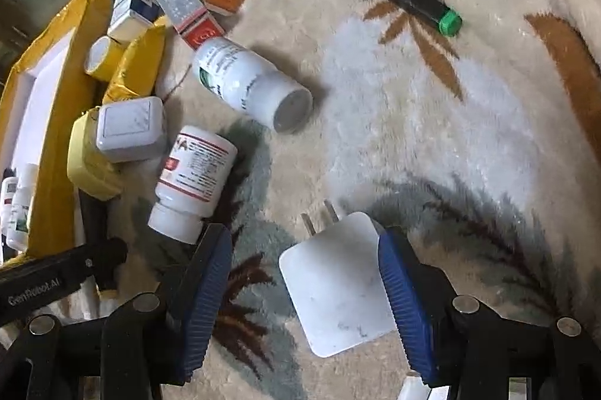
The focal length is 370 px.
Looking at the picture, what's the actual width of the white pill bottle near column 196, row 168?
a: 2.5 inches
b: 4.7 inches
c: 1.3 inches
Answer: c
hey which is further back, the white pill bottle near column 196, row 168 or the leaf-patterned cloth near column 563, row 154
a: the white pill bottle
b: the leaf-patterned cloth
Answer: a
